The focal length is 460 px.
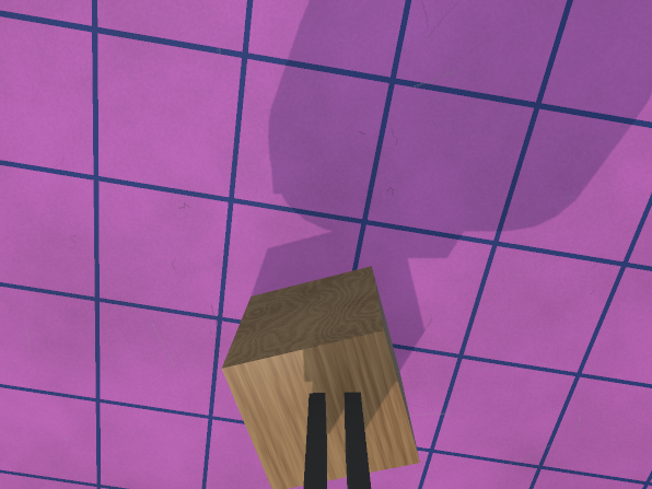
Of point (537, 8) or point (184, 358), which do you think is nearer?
point (537, 8)

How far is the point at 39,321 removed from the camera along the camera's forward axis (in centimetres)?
15.6

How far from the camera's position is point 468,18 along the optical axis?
0.123 meters

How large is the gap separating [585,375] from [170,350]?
0.475 feet

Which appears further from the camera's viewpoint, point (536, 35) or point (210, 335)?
point (210, 335)

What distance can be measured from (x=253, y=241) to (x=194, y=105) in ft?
0.144

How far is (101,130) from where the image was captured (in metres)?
0.135

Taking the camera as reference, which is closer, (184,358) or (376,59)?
(376,59)

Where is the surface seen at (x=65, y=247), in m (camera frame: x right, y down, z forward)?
(-0.085, 0.001, 0.147)

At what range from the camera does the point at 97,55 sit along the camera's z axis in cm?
12.8

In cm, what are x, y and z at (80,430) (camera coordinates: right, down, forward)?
(-9.3, 7.1, 17.1)

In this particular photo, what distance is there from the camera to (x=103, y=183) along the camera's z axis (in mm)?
140

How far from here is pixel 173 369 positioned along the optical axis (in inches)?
6.35

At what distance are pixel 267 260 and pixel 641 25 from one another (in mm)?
123

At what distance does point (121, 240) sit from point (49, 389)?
0.224ft

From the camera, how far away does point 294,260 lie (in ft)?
0.482

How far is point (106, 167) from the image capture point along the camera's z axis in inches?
5.44
